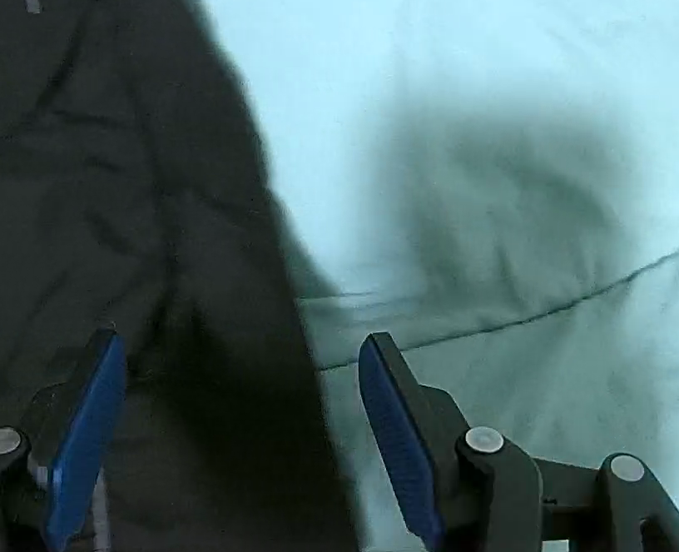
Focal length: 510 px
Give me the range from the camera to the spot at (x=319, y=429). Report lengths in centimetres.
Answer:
15.8 centimetres
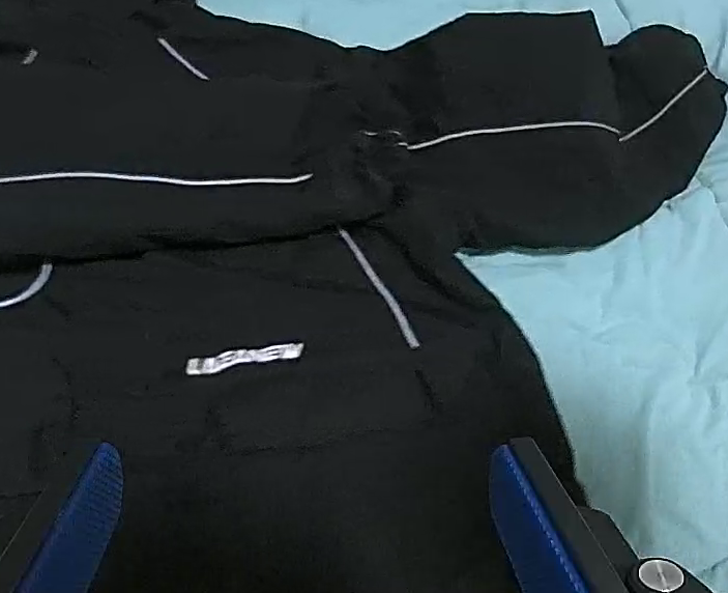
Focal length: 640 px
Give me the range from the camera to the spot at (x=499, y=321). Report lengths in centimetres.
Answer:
44.1 centimetres
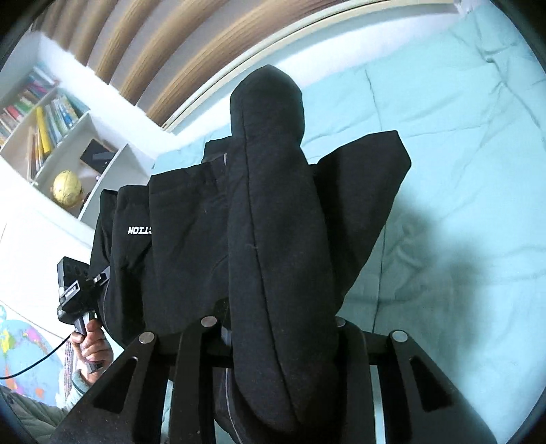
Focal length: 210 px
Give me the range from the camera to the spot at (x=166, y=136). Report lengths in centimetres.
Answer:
83.5 centimetres
